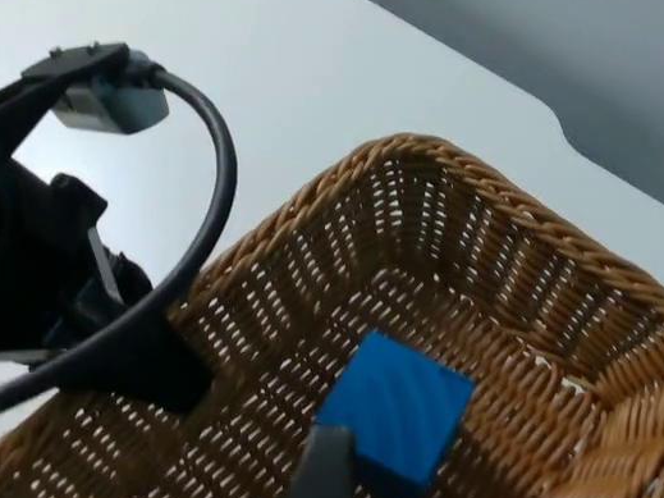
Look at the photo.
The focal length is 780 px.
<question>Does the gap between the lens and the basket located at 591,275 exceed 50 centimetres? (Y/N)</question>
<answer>N</answer>
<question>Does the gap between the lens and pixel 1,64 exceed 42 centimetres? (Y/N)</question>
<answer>Y</answer>
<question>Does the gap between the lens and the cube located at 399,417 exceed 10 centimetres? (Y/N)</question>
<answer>Y</answer>
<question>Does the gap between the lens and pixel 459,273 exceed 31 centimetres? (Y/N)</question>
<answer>Y</answer>
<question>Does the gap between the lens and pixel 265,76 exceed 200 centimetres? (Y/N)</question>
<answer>N</answer>
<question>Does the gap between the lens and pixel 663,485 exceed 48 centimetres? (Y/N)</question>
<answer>N</answer>
